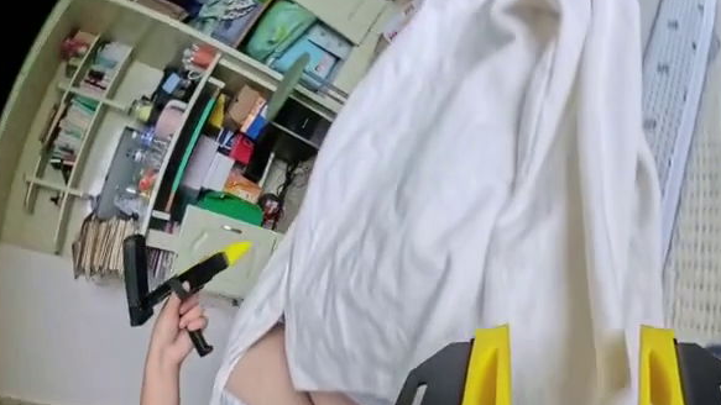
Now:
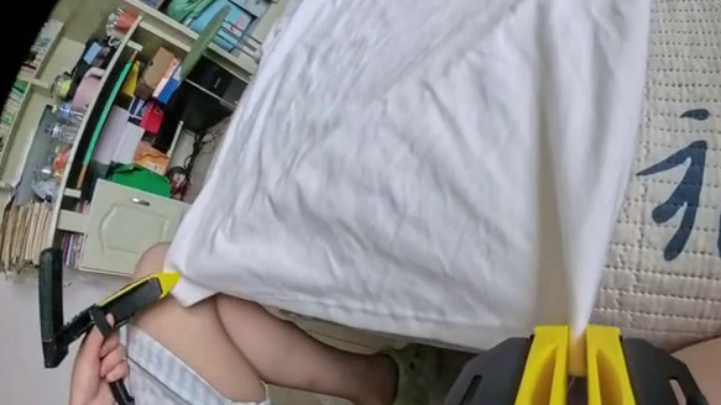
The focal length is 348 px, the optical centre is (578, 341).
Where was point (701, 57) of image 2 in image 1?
out of view
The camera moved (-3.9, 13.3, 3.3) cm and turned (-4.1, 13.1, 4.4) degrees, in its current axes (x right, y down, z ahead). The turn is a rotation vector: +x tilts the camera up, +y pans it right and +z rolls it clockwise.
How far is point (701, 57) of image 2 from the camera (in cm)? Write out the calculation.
In image 1: out of view, so can't triangulate
Depth by eye ~ 18.9 cm
